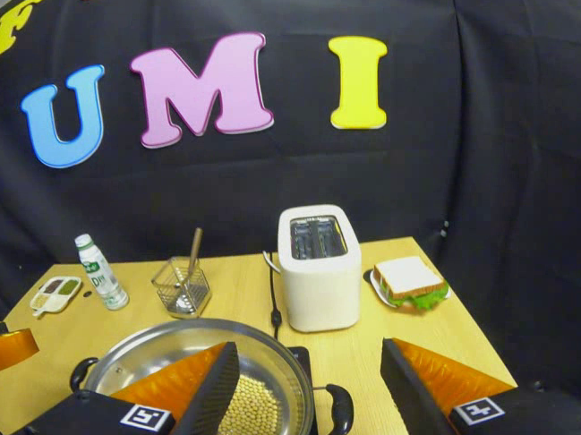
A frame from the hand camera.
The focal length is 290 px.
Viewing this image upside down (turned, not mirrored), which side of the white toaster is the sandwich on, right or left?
left
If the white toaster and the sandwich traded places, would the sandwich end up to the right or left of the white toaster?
left
